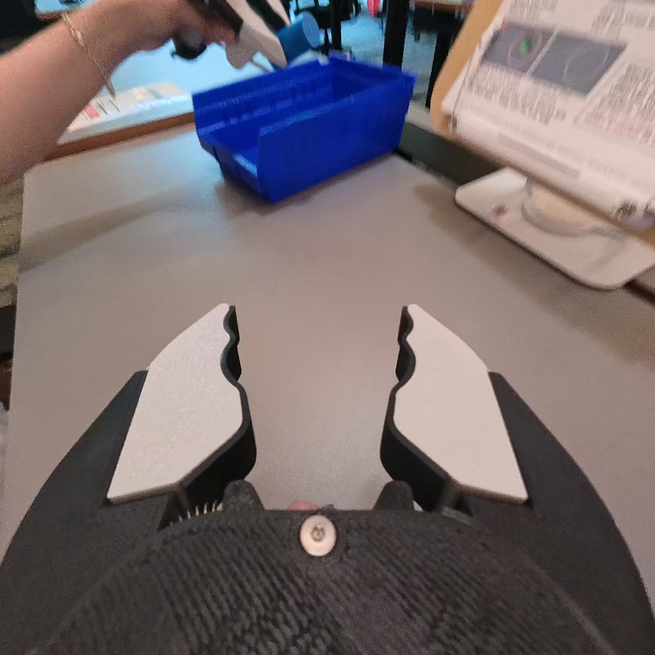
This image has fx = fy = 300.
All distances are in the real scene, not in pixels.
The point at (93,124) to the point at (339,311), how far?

71.6 centimeters

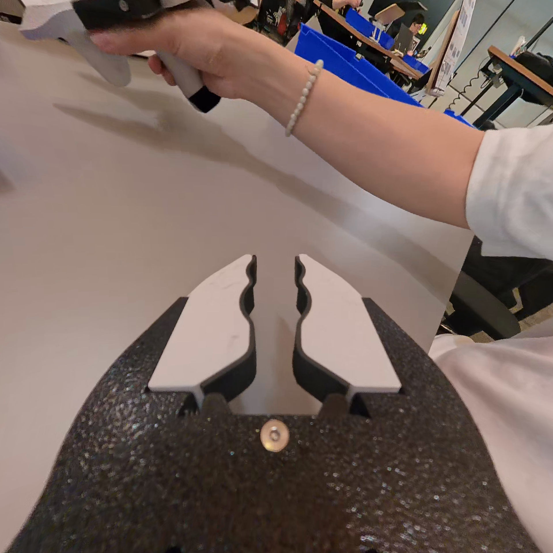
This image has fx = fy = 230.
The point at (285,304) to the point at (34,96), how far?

30.8 centimeters

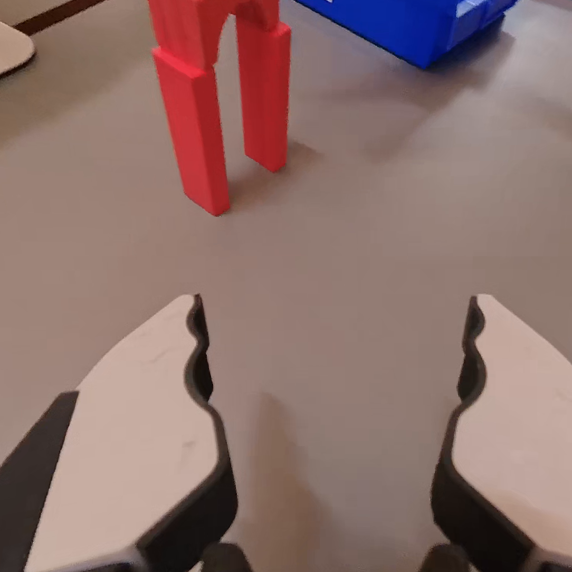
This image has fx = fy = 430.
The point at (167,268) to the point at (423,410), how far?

16.9 centimeters

